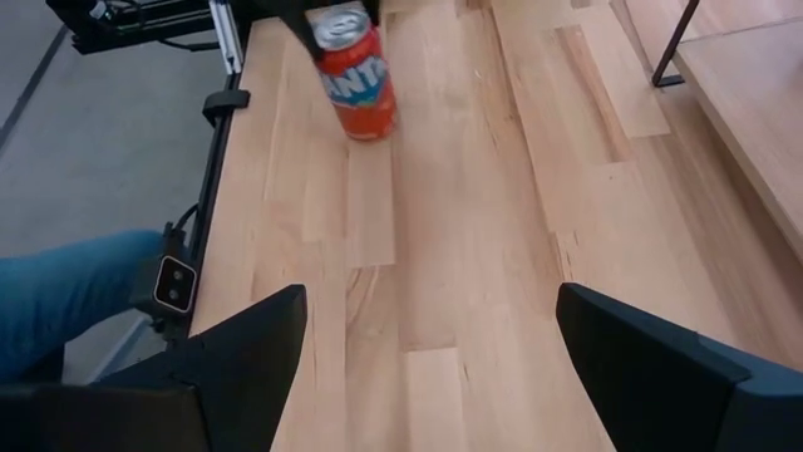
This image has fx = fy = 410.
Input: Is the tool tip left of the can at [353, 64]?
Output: no
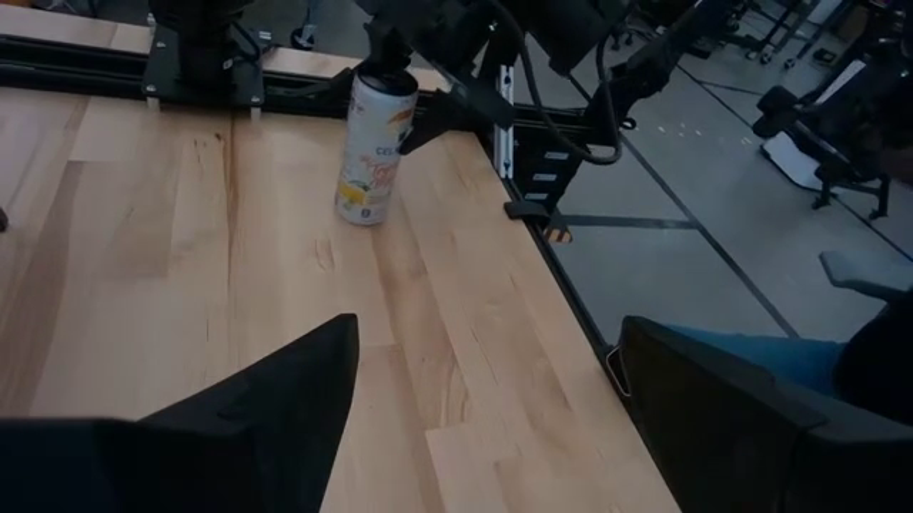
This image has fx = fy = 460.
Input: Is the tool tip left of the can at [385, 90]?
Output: no
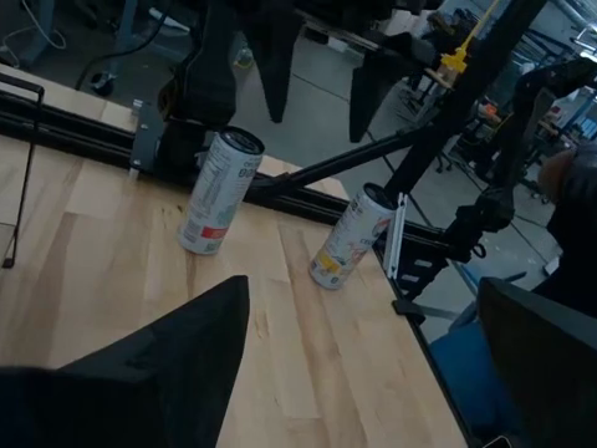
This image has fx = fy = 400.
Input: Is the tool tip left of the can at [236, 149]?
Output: no
